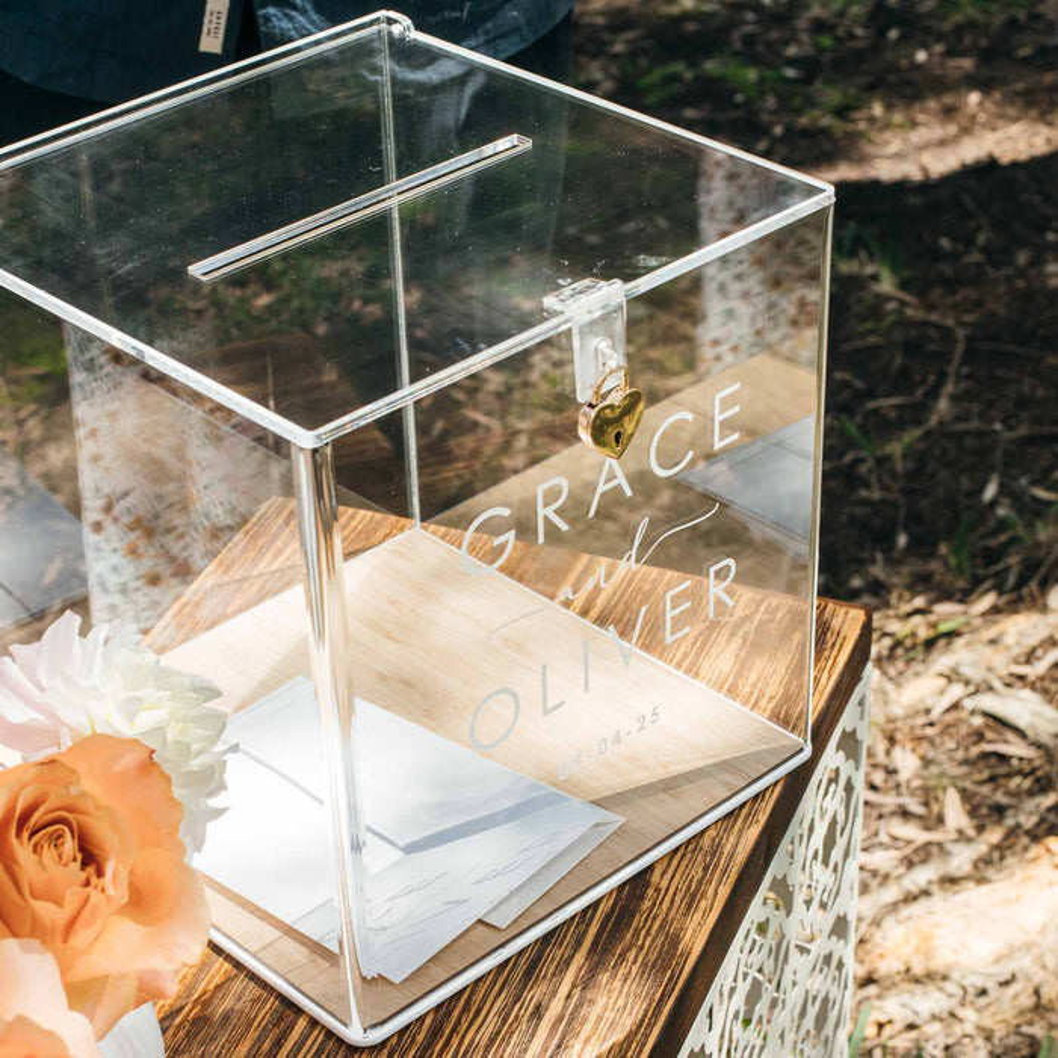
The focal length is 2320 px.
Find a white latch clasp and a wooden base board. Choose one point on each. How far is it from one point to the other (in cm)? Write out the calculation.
White latch clasp: pixel (593, 328), depth: about 88.2 cm
Wooden base board: pixel (458, 668), depth: about 91.2 cm
Gap in the image plane: about 14.1 cm
Depth gap = 91.2 - 88.2 = 3.0 cm
Straight-line distance = sqrt(gap in the image plane^2 + depth gap^2) = sqrt(14.1^2 + 3.0^2) = 14.4 cm
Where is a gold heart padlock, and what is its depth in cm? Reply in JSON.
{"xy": [611, 414], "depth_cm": 90.2}
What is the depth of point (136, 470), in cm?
91.3
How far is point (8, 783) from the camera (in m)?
0.753
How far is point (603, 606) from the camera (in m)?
0.941
